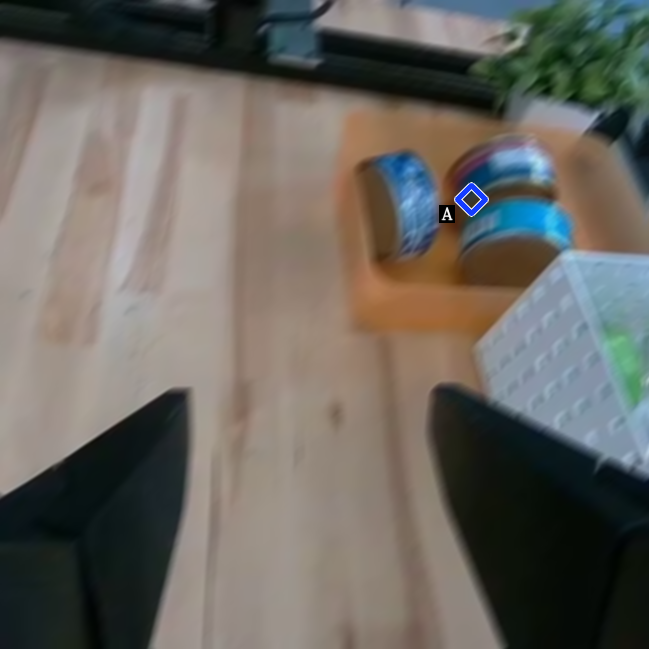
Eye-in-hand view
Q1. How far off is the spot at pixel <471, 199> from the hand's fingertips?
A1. It's 41.8 centimeters.

